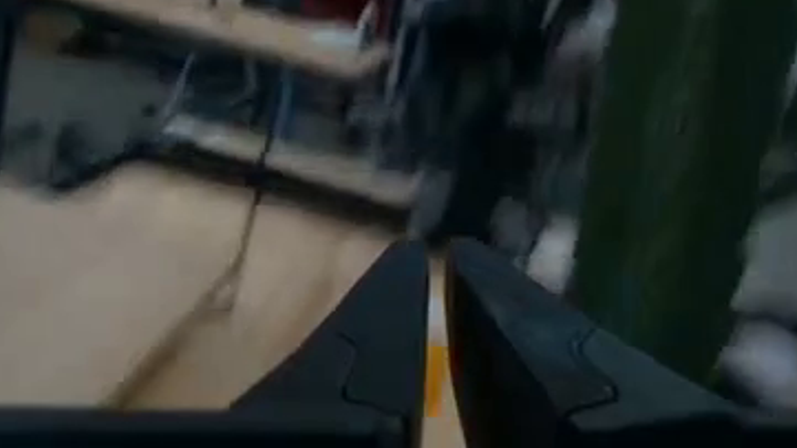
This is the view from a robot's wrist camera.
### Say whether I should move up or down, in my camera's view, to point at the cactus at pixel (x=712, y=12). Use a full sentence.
Judging by the wrist camera, the tool tip reaches alignment with the cactus by moving up.

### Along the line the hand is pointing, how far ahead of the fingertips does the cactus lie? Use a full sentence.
Only counting the approach direction, the cactus is forward of the fingertip plane by 15.1 cm.

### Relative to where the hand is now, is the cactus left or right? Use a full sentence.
The lateral correction needed for the cactus is to the right.

